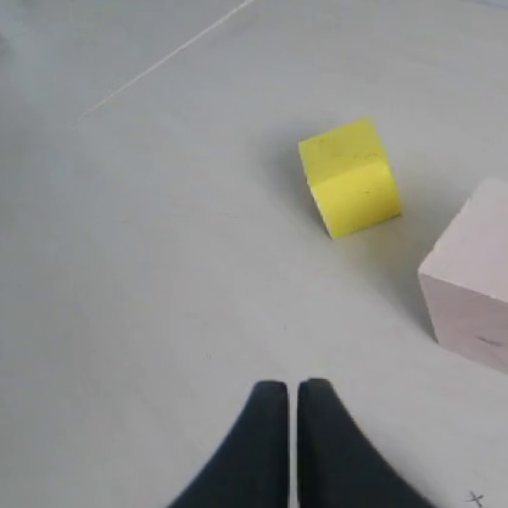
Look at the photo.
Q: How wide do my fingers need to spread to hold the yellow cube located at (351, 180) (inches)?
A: Measured across, the yellow cube located at (351, 180) comes to 2.3 inches.
